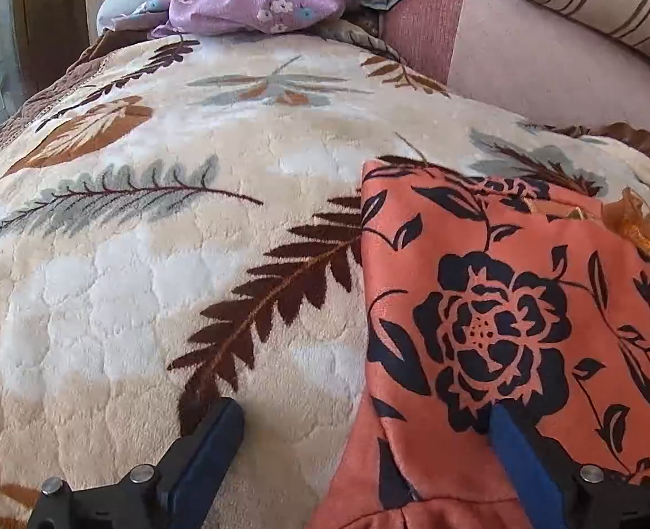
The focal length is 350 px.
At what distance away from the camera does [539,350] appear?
0.111 meters

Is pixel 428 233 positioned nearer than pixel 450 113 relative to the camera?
Yes

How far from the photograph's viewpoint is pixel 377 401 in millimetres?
100

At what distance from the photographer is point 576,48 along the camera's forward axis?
30.7cm

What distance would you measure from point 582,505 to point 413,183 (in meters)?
0.155

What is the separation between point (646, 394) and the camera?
3.79 inches

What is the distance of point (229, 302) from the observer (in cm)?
14.0

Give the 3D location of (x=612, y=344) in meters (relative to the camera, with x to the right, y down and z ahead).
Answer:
(0.128, 0.032, 0.113)

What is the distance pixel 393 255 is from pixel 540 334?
68 millimetres

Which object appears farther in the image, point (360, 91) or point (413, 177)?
point (360, 91)

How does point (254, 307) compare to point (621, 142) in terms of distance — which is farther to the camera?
point (621, 142)

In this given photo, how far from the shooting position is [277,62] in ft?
1.138

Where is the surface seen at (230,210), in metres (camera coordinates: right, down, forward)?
(-0.049, -0.028, 0.176)

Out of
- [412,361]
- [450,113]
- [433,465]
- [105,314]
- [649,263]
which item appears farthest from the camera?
[450,113]

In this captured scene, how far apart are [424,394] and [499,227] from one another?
0.316 feet

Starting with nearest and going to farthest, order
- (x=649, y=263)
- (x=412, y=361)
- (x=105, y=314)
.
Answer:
(x=412, y=361)
(x=105, y=314)
(x=649, y=263)

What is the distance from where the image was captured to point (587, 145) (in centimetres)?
32.5

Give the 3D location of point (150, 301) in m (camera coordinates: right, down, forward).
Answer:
(-0.076, 0.014, 0.137)

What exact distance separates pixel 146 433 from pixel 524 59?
0.518 meters

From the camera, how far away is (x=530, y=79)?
35.1 cm

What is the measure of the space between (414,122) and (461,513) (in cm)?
28.1

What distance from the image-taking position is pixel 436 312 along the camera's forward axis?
12.0 cm

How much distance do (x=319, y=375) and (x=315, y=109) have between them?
8.46 inches
